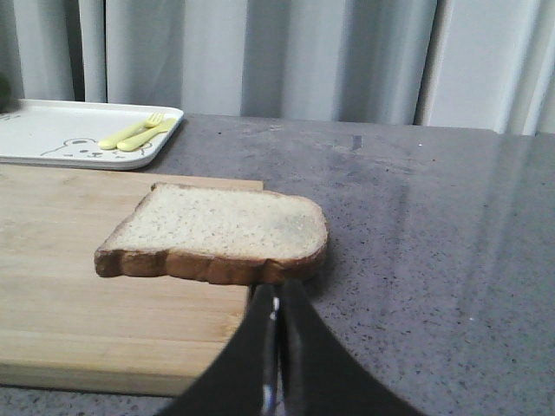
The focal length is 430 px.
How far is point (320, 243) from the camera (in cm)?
27.1
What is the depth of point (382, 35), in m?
0.71
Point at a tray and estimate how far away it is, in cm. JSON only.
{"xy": [55, 133], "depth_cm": 55.5}
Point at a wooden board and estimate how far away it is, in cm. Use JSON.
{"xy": [80, 329], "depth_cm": 21.3}
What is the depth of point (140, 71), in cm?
71.9
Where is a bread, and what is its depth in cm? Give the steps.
Location: (206, 234)
Edges: (116, 228), (326, 242)
Apparent size = √((326 − 116)² + (242 − 228)²) = 210 px
Physical size ≈ 13.4 cm
Distance from the camera = focal length × physical size ÷ apparent size = 430 × 13.4 ÷ 210 = 27.4 cm
